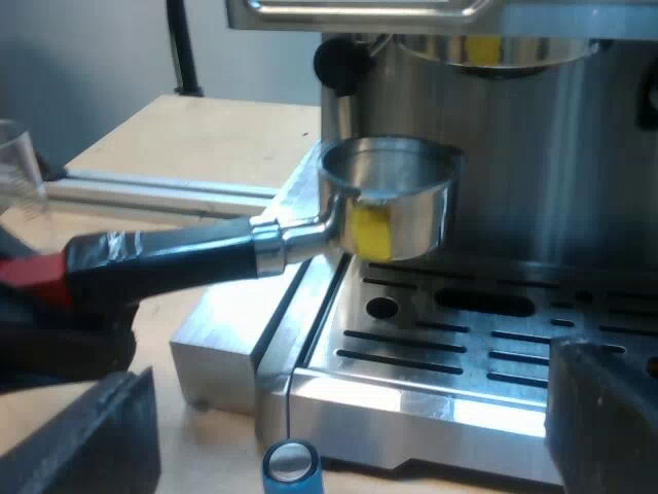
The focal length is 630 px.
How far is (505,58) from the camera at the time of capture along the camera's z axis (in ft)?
0.763

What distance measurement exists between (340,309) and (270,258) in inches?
4.60

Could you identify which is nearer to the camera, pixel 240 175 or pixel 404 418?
pixel 404 418

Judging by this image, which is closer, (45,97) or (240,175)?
(240,175)

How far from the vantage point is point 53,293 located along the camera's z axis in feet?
0.792

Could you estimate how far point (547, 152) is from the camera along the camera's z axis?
0.347 m

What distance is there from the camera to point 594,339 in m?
0.333

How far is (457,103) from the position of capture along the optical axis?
0.343 m

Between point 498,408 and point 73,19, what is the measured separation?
139.7 centimetres

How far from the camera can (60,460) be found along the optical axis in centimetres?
7.2

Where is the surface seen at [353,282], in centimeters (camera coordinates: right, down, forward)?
(0.9, 1.5, 38.2)

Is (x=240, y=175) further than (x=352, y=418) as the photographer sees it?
Yes

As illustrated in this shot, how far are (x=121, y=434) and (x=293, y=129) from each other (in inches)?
25.45

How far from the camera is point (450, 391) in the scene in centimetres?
31.0

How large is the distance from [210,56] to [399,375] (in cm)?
114.8

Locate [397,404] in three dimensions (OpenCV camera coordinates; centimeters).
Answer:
(2.9, 7.2, 30.8)

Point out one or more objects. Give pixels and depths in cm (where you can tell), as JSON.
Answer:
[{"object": "dark mass", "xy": [62, 345], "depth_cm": 24.0}, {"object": "metal holder", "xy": [395, 211], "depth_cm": 23.9}, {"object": "measuring glass", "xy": [15, 171]}, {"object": "drip tray", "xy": [484, 345], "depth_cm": 33.3}]

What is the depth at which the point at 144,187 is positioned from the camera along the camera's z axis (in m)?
0.559
